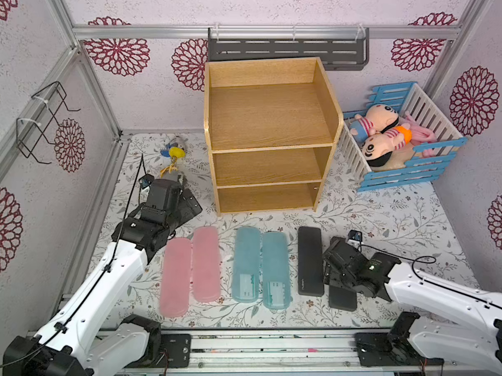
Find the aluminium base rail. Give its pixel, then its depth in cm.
(313, 353), 76.0 cm
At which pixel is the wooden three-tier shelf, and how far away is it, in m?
(273, 128), 0.805 m
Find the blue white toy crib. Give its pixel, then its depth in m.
(401, 136), 0.997 m
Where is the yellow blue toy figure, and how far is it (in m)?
(172, 149), 1.131 m
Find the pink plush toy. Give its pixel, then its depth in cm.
(420, 134), 105.2 cm
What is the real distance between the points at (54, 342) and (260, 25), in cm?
89.8
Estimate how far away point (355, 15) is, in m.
0.937
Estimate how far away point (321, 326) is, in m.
0.799
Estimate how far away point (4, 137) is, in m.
0.707
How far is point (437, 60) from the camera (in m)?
1.052
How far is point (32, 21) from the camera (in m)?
0.798
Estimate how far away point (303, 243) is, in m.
0.920
